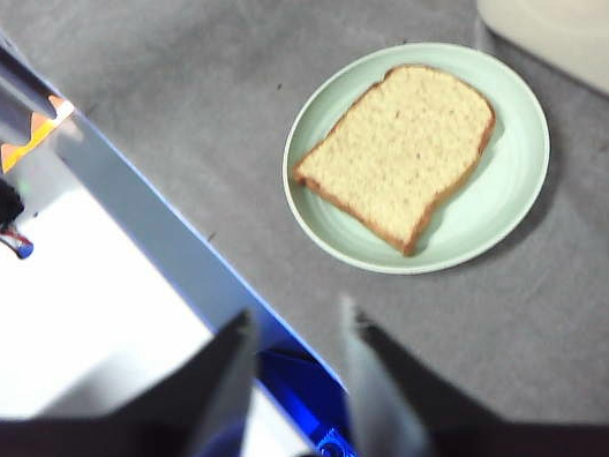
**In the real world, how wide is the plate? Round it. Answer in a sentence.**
Edge to edge, the plate spans 0.20 meters.

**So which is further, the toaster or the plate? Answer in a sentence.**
Of the toaster and the plate, the more remote from the camera is the plate.

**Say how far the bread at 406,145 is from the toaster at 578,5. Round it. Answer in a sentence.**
distance from the bread at 406,145 to the toaster at 578,5 is roughly 0.14 meters

